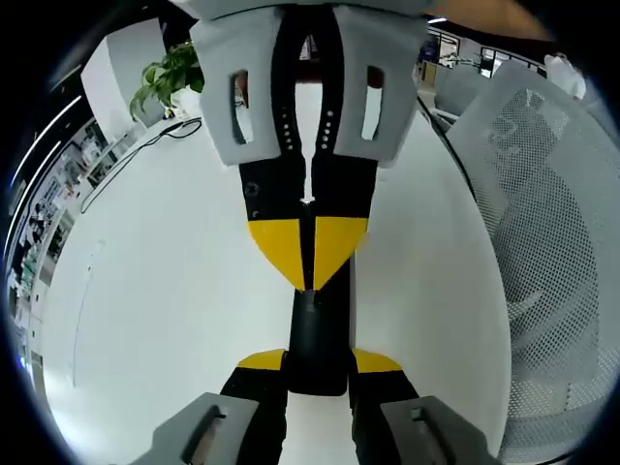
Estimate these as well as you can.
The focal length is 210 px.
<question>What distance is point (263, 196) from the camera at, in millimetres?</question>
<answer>91 millimetres</answer>
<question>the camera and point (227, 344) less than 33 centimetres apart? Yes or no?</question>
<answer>yes</answer>
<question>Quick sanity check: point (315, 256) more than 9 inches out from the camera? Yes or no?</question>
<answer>no</answer>
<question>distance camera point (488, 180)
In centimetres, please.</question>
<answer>17.8 centimetres</answer>
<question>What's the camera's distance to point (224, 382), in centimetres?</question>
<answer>11.9 centimetres</answer>
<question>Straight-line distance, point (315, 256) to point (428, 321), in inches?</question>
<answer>3.9 inches</answer>
